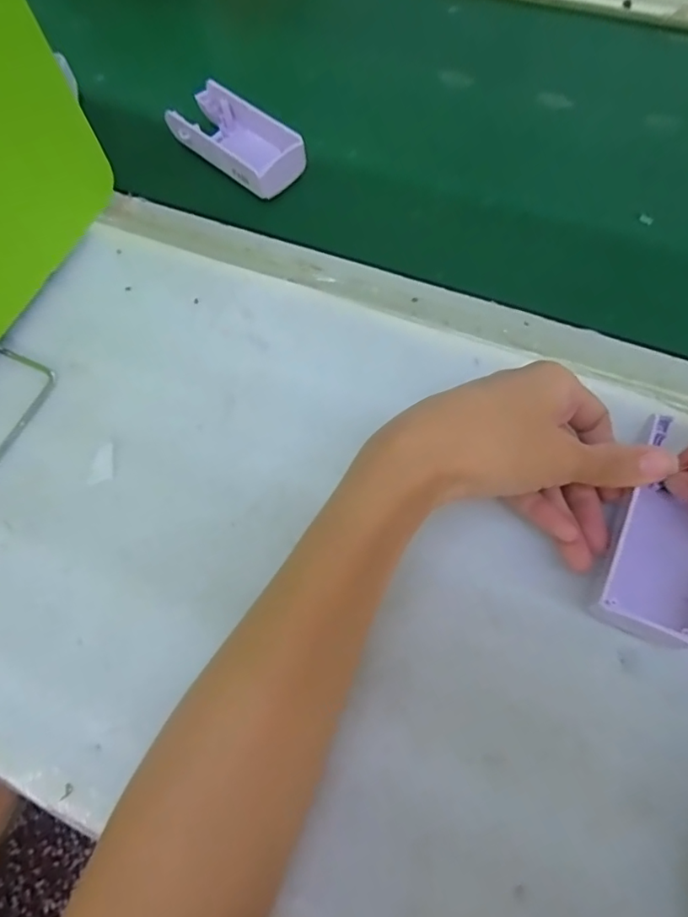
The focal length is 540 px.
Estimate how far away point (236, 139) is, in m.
0.379
